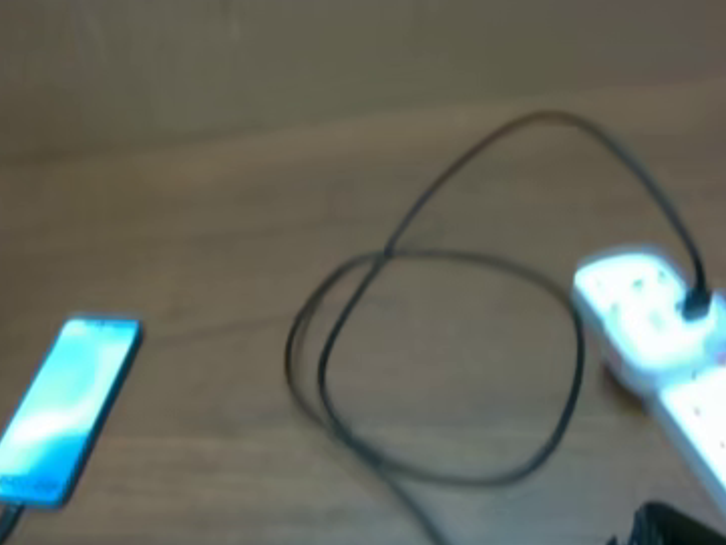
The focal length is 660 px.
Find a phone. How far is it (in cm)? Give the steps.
Pixel: (41, 455)
Edges: (15, 504), (108, 318)
Apparent size = √((108 − 15)² + (504 − 318)²) = 208 px
True size ≈ 15.9 cm
Depth = focal length × true size ÷ apparent size = 660 × 15.9 ÷ 208 = 50.5 cm
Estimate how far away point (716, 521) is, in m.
0.353
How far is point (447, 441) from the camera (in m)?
0.419
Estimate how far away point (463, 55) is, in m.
0.633
